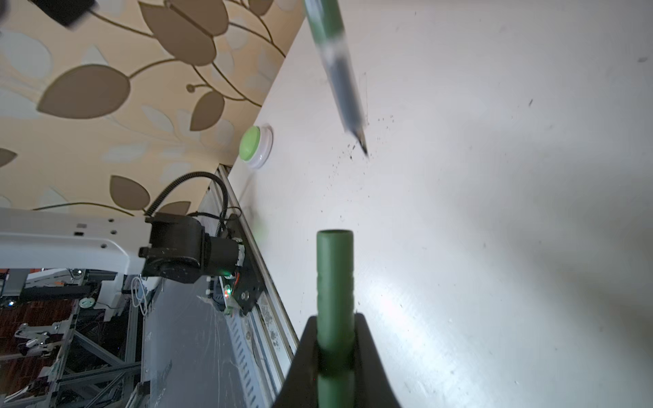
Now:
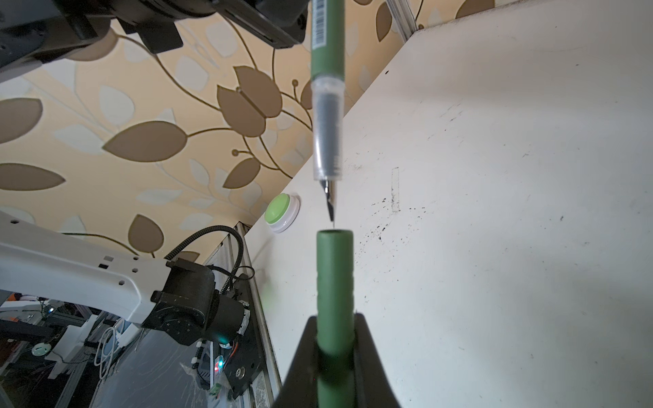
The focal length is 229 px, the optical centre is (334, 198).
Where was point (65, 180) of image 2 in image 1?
[16, 153]
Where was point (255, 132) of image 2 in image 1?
[206, 58]
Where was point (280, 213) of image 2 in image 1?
[253, 148]
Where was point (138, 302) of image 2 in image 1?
[128, 260]
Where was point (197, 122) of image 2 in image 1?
[133, 58]
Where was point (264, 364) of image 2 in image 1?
[264, 286]
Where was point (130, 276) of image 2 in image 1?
[110, 239]
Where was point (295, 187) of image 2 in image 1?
[264, 117]
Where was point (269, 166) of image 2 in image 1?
[233, 98]
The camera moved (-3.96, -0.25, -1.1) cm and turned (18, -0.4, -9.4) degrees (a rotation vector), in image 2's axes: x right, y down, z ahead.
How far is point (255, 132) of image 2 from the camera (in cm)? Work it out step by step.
Match in image 1: (206, 58)
Lens distortion: small, but non-square pixels can throw off triangulation
Depth ~ 60.1 cm
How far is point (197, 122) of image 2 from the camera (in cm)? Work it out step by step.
Match in image 1: (133, 58)
Lens distortion: small, but non-square pixels can throw off triangulation
Depth ~ 53.6 cm
